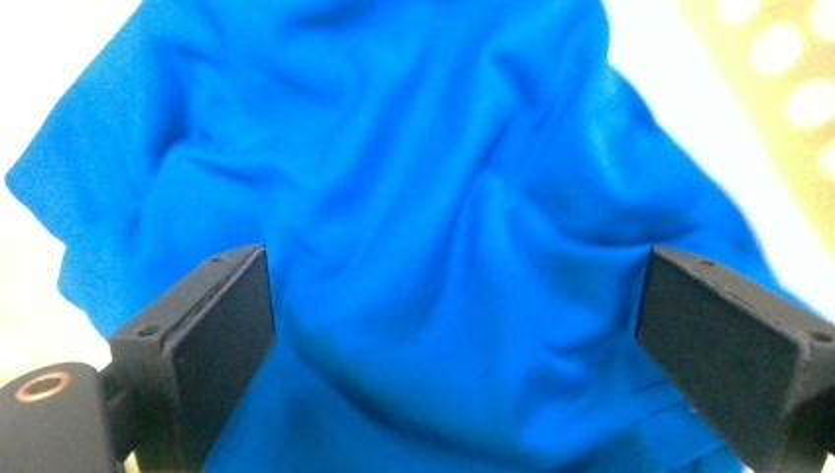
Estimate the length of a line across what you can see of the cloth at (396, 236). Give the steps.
Real span: about 15.9 cm
Opposite edges: (58, 236), (753, 236)
Span in pixels = 753 - 58 = 695 px
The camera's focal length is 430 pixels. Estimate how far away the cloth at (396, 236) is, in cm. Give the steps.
Distance from the camera = focal length * real span / span in pixels = 430 * 15.9 / 695 = 9.8 cm
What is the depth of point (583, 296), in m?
0.09
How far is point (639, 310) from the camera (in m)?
0.09
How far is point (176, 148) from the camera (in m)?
0.10
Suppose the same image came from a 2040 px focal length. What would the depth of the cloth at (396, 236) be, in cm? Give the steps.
Distance from the camera = focal length * real span / span in pixels = 2040 * 15.9 / 695 = 46.7 cm
